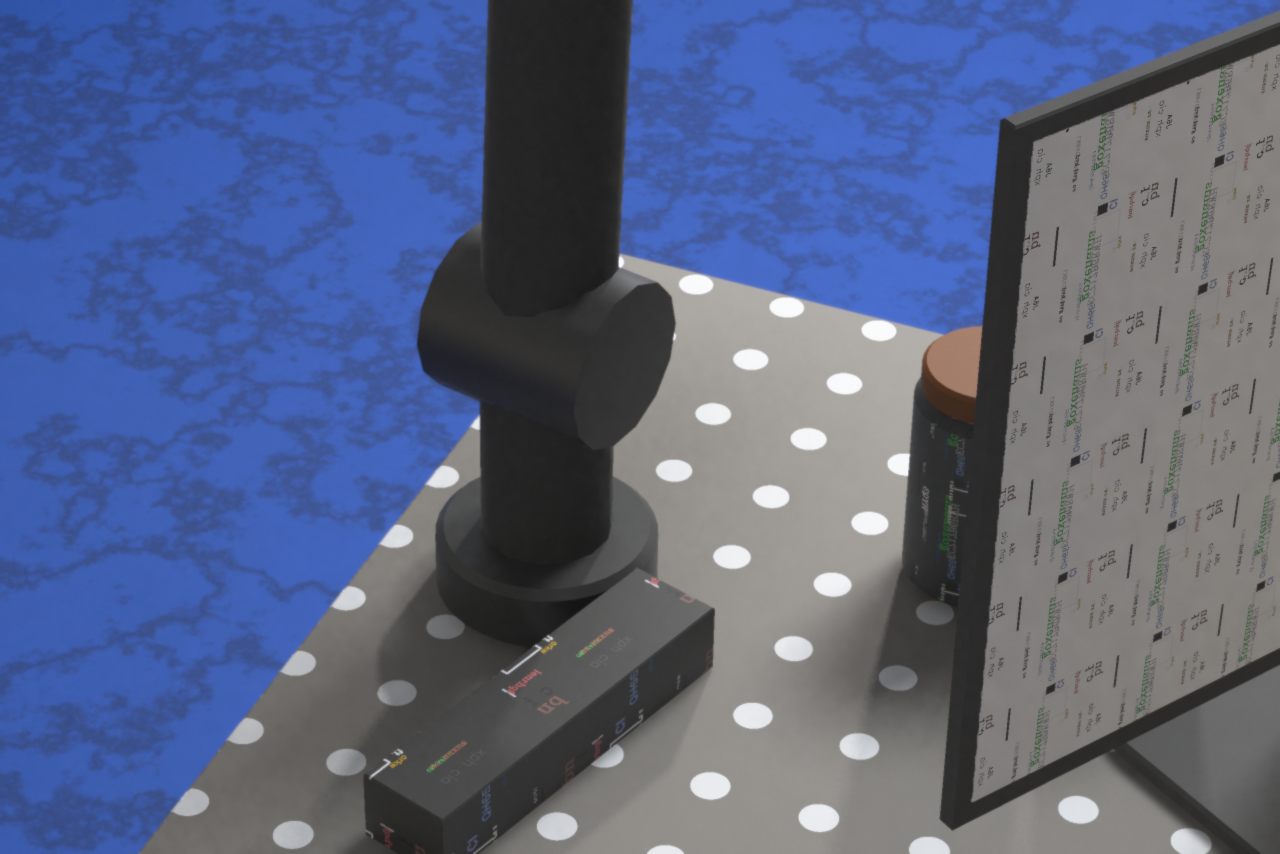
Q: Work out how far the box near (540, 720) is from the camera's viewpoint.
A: 1.59 metres
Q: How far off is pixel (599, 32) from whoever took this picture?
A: 1.53 metres
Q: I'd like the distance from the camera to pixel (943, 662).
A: 1.69 metres
